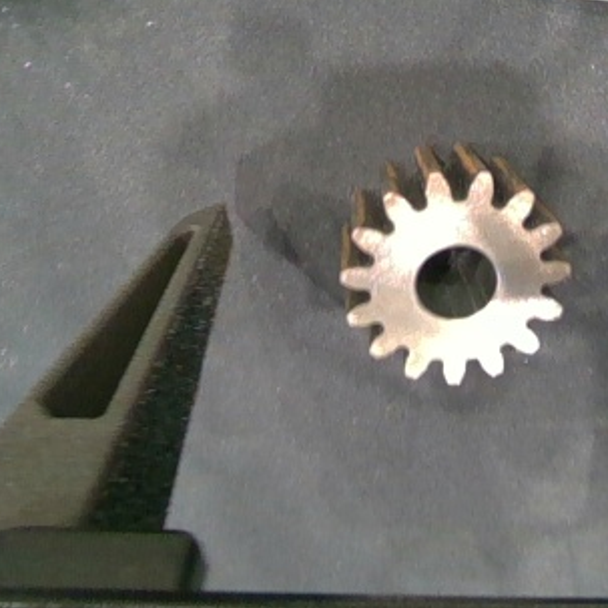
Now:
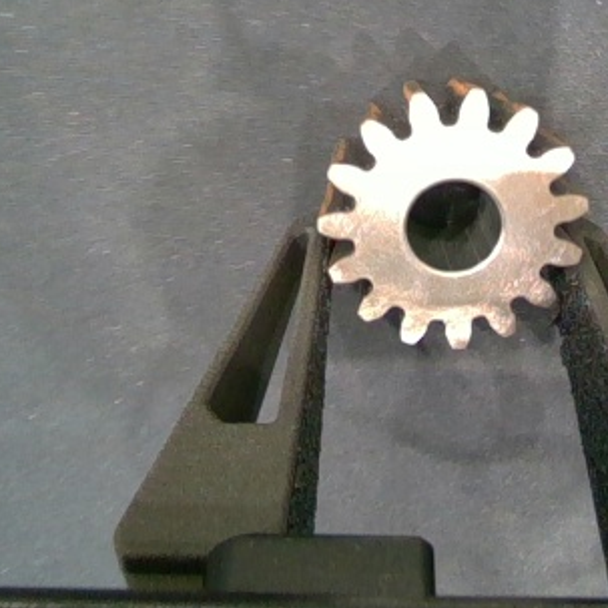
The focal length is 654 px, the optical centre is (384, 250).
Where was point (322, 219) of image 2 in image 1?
[344, 272]
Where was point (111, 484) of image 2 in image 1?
hidden
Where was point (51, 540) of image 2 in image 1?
hidden
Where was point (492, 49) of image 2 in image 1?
[498, 107]
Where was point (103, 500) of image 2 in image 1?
hidden
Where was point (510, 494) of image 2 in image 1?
[516, 497]
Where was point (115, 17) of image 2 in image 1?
[163, 85]
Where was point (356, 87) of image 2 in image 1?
[377, 142]
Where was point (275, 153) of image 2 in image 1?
[305, 200]
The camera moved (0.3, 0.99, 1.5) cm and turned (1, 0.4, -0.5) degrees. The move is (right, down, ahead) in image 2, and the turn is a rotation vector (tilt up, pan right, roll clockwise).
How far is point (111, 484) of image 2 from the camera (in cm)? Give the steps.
Match in image 1: hidden, so can't triangulate
Depth by eye ≈ 14.7 cm
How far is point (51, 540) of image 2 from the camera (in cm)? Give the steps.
Match in image 1: hidden, so can't triangulate
Depth by eye ≈ 15.1 cm
